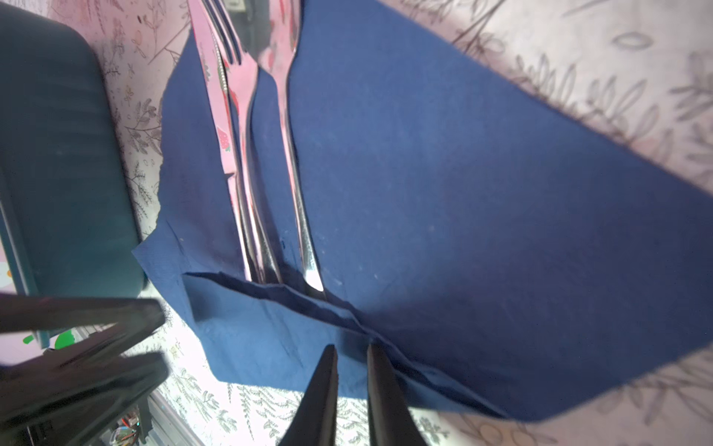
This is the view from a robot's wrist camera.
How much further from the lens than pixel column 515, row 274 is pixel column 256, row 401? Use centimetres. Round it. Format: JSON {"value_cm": 9}
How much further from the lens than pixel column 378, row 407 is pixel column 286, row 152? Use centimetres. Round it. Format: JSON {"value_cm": 3}
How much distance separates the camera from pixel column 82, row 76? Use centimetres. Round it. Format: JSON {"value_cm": 19}
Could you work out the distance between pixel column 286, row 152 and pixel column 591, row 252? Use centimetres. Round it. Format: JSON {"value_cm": 10}
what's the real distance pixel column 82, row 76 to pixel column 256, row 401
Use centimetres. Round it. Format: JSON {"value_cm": 26}
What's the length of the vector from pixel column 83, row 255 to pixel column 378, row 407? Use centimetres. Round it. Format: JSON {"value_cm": 24}
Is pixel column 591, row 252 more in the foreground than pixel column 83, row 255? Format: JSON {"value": true}
